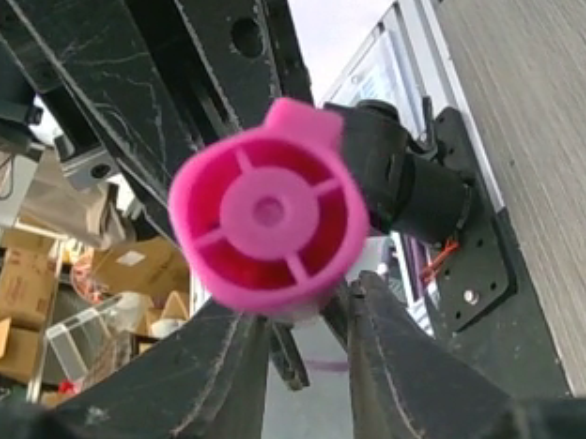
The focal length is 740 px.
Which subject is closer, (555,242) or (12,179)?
(555,242)

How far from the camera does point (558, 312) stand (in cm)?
47.4

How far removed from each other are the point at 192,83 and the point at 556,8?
46.5cm

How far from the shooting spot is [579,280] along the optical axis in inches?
18.30

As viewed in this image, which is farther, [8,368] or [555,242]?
[8,368]

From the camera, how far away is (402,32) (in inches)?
30.11

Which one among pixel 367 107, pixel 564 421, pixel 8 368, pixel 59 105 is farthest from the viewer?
pixel 8 368

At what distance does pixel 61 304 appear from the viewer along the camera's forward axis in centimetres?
379.1

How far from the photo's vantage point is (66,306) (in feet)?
12.459

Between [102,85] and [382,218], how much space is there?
14.77 inches

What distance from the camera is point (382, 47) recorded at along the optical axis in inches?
31.09

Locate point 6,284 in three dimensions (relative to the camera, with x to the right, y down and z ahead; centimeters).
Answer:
(-142.4, 32.0, 372.2)

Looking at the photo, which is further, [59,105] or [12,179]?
[12,179]

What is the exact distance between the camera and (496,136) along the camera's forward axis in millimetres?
580

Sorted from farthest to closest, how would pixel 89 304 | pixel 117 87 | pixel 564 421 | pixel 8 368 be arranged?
pixel 89 304 > pixel 8 368 > pixel 117 87 > pixel 564 421

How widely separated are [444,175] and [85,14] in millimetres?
437

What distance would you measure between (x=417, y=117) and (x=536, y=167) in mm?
181

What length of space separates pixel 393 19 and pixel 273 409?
0.438 metres

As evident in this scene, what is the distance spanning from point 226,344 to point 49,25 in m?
0.090

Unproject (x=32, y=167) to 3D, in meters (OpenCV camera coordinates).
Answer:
(-0.305, -0.061, 0.870)

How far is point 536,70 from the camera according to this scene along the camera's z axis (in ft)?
1.834

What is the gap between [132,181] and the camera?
209 mm

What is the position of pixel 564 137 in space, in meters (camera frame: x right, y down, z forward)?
(0.192, -0.058, 0.512)
